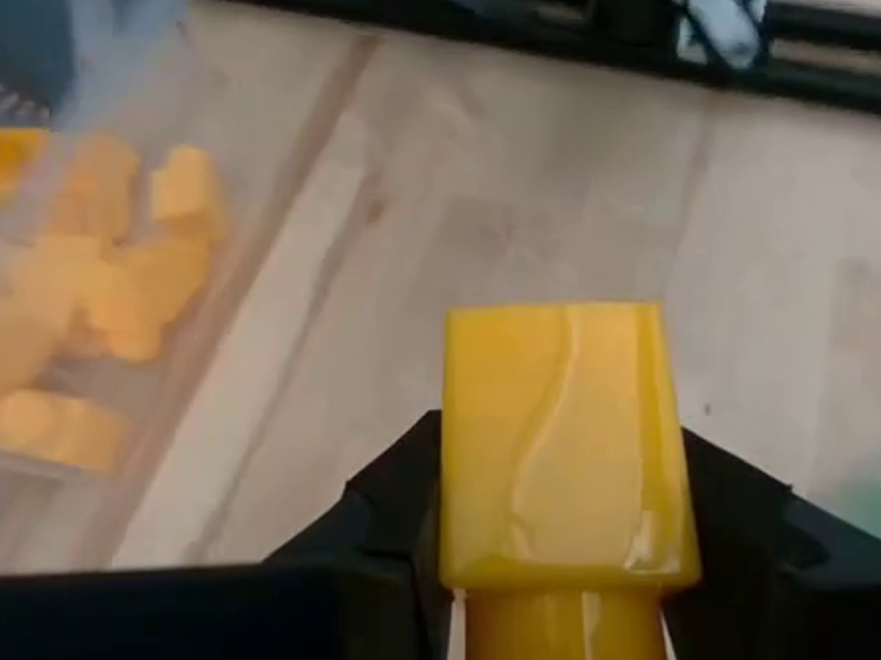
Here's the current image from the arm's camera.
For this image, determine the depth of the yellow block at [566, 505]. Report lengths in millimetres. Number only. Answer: 77
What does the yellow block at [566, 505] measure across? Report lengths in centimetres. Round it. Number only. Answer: 3
